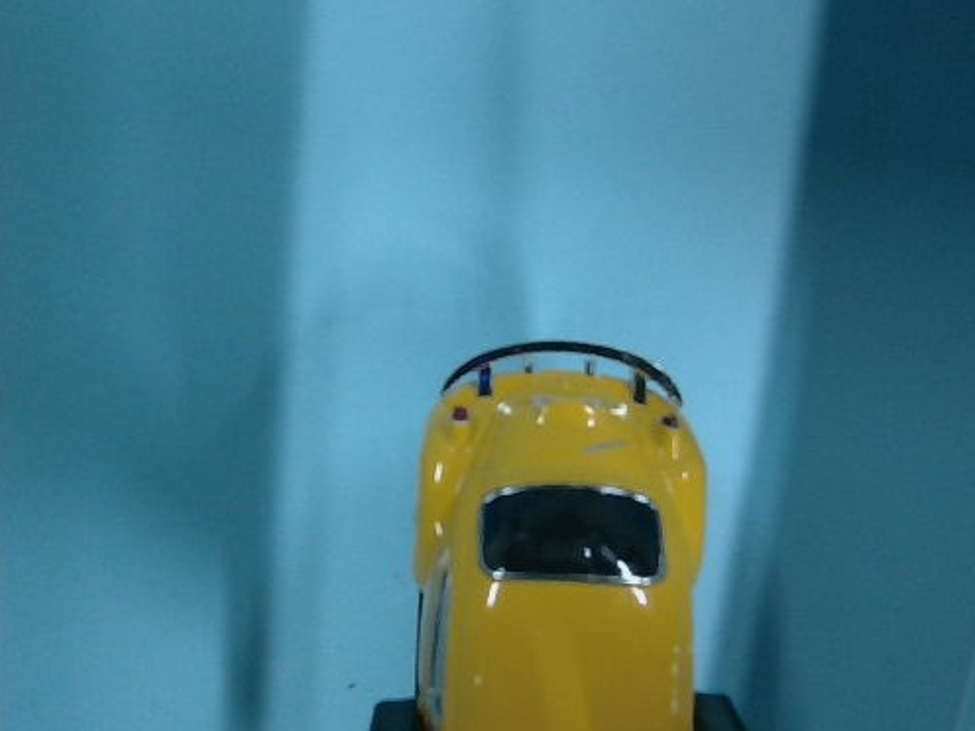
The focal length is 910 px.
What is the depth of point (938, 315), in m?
0.192
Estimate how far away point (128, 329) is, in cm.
18.4
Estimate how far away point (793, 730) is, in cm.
21.2
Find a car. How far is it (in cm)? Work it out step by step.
Position in the image: (563, 464)
Edge pixels: (420, 614), (691, 619)
Size in the image = sqrt((691 - 420)^2 + (619 - 614)^2) = 271 px
Physical size: about 4.3 cm
Depth = focal length * physical size / size in the image = 910 * 4.3 / 271 = 14.4 cm
